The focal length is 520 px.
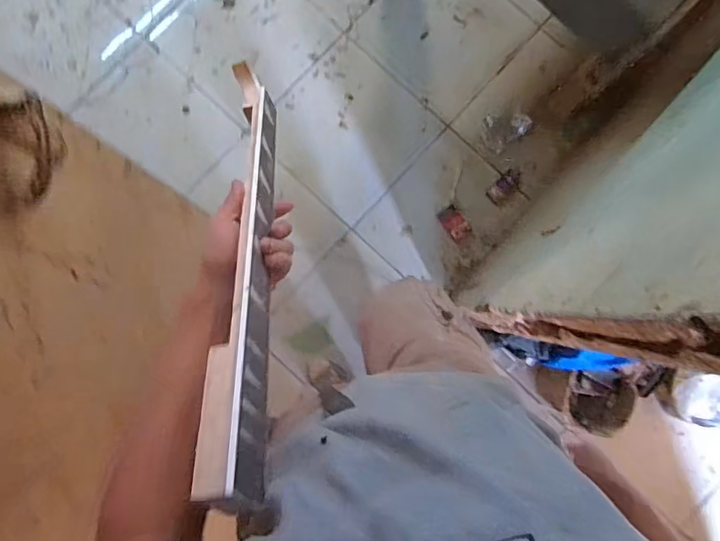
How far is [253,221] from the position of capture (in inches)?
21.13

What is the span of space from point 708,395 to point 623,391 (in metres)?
0.210

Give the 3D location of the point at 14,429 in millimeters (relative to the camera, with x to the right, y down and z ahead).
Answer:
(-281, 130, 427)

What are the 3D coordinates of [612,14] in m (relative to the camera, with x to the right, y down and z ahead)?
(0.436, -0.442, 0.906)

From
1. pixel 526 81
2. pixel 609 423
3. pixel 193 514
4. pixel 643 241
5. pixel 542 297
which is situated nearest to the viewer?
pixel 193 514

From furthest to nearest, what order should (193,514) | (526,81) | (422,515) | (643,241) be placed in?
(526,81) → (643,241) → (193,514) → (422,515)

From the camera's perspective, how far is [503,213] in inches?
56.65

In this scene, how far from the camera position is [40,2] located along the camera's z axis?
1434mm

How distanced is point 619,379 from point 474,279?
0.433 metres

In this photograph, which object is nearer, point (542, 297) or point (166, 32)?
point (542, 297)

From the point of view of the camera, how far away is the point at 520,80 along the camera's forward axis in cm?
145.2

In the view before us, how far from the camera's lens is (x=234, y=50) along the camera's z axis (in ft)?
4.707

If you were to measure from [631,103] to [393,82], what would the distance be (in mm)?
625

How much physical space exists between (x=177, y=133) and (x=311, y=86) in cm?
39.1

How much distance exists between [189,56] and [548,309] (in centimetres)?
122.2

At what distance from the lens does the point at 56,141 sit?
0.515 meters

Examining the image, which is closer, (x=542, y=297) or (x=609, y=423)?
(x=542, y=297)

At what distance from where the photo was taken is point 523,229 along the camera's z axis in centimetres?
143.0

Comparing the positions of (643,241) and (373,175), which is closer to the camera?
(643,241)

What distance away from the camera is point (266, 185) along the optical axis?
603mm

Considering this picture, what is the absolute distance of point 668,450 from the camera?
135.9cm

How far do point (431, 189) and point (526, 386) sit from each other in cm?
58.5

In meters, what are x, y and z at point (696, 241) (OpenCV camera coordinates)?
(0.319, -0.028, 0.496)
